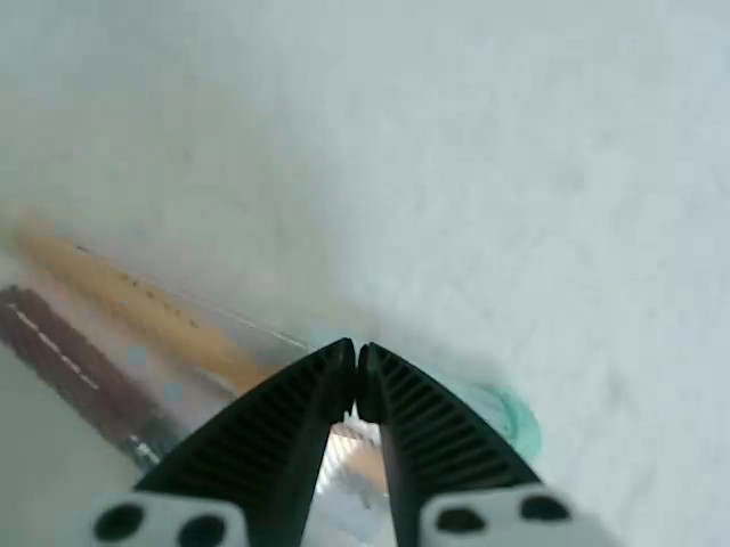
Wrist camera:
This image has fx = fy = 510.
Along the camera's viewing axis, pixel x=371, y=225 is 162 mm out.
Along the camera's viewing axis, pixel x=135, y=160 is 150 mm out.
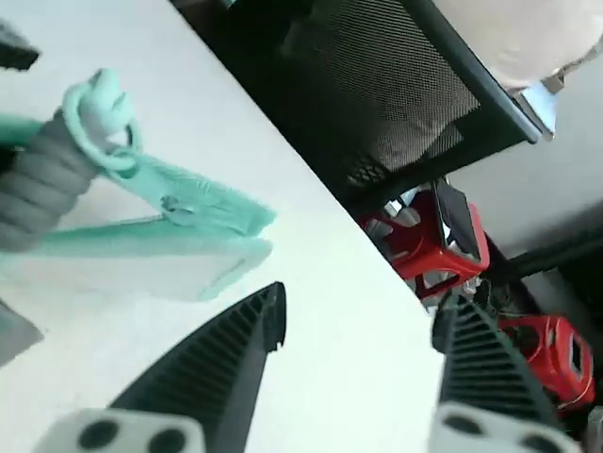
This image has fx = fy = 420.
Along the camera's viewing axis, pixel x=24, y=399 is 263 mm out.
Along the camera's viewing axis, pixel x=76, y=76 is 372 mm out.
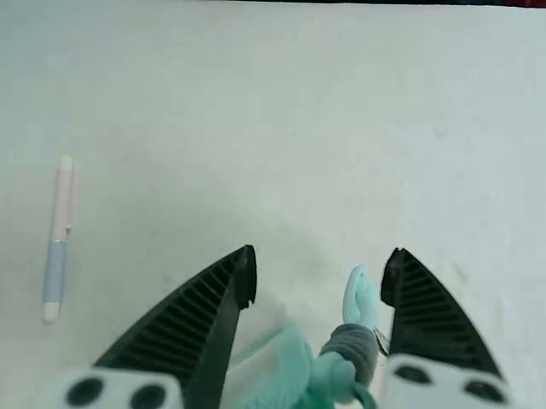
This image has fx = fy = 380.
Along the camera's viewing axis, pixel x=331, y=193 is 298 mm out.
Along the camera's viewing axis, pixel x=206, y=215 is 301 mm out.
